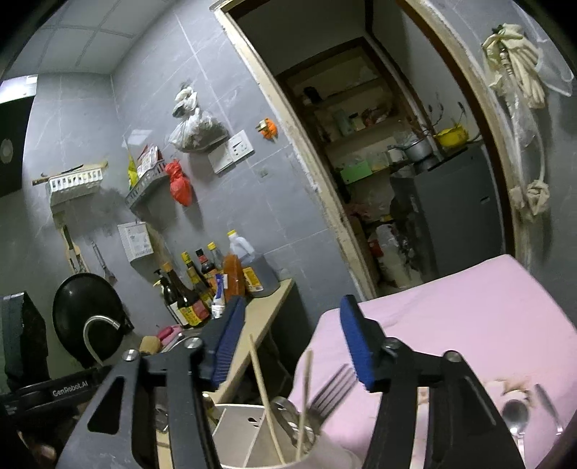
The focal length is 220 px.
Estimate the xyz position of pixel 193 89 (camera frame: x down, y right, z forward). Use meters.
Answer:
(-0.602, -0.379, 0.653)

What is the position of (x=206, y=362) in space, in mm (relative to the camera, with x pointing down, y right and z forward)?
(44, -31, 69)

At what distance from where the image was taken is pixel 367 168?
1.649 m

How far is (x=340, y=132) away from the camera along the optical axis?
1716 mm

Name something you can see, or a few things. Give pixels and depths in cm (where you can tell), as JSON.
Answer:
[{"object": "spoon", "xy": [515, 415]}, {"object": "white utensil holder", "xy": [249, 429], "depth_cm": 19.2}, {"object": "pink tablecloth", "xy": [468, 310], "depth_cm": 26.7}, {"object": "black pan", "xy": [84, 316]}, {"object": "metal fork", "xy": [333, 386]}]

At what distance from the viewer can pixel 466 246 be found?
89.2 cm

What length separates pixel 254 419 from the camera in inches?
7.51

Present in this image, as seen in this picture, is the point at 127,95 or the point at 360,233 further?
the point at 360,233

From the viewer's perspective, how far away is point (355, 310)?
10.1 cm

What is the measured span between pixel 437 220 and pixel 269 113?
0.880 metres

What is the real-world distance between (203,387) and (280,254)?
0.726 metres

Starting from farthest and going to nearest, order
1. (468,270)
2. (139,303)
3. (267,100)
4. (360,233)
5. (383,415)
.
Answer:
(360,233)
(139,303)
(267,100)
(468,270)
(383,415)

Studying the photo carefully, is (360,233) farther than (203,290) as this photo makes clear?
Yes

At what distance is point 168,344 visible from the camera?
68.7 centimetres

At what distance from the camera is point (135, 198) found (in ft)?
2.537

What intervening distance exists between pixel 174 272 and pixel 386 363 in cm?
80.3

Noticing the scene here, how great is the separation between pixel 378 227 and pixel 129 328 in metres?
1.674

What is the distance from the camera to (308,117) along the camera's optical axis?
67.28 inches
